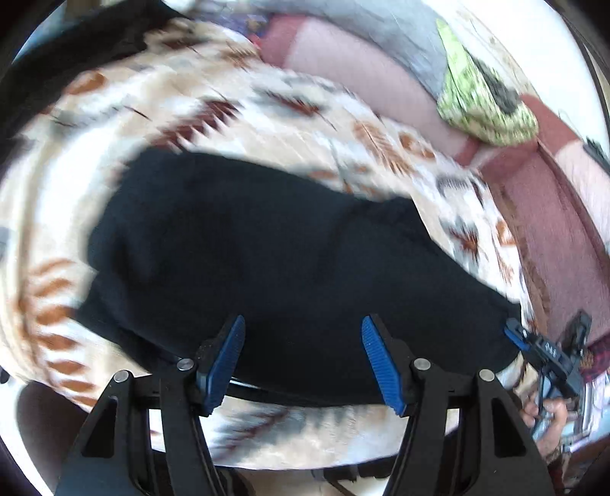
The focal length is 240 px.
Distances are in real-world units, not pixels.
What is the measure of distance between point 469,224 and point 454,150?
1.316 ft

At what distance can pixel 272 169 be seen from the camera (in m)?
0.189

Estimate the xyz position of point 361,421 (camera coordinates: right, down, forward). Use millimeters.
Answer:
(45, 129, 145)

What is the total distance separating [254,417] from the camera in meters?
0.122

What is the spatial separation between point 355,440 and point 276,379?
93 mm

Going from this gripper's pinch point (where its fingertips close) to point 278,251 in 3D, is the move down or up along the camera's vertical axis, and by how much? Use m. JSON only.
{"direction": "up", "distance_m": 0.038}

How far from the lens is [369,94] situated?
517 mm

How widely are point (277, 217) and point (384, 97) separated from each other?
59.8 centimetres

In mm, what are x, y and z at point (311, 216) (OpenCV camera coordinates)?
(6, -31, 182)

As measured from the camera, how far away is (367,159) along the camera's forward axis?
0.329m

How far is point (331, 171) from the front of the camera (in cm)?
27.0

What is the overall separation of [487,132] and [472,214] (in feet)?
1.226

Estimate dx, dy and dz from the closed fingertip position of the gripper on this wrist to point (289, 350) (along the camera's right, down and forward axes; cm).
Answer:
(-0.8, 2.3, 0.4)

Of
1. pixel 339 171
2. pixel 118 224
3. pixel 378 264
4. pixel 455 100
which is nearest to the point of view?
pixel 118 224

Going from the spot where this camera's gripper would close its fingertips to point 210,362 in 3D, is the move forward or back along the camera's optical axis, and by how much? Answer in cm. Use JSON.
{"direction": "back", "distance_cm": 5.8}

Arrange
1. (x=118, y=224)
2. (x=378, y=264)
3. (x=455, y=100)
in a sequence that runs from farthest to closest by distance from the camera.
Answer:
(x=455, y=100) > (x=378, y=264) > (x=118, y=224)

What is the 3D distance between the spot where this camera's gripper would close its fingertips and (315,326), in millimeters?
23

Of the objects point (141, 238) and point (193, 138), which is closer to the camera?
point (141, 238)

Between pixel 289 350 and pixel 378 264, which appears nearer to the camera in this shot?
pixel 289 350

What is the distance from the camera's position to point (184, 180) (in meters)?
0.136

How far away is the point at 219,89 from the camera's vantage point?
274 millimetres

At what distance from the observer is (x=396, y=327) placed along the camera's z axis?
0.607ft

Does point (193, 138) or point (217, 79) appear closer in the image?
point (193, 138)

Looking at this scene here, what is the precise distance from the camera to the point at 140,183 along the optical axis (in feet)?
0.399

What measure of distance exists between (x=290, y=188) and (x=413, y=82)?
0.613m

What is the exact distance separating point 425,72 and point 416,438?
741 millimetres

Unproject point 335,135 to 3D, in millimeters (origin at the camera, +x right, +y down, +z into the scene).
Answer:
(49, -185, 326)
